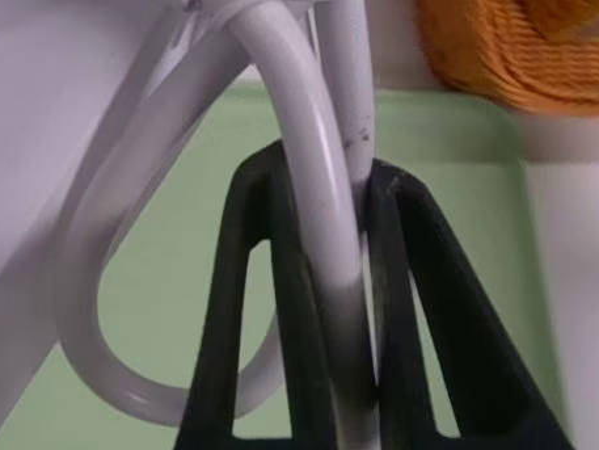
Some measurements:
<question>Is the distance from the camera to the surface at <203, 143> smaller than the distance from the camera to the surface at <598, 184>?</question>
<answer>Yes</answer>
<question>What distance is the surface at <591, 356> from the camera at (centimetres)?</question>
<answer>55.0</answer>
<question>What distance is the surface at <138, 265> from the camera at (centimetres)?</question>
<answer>41.5</answer>
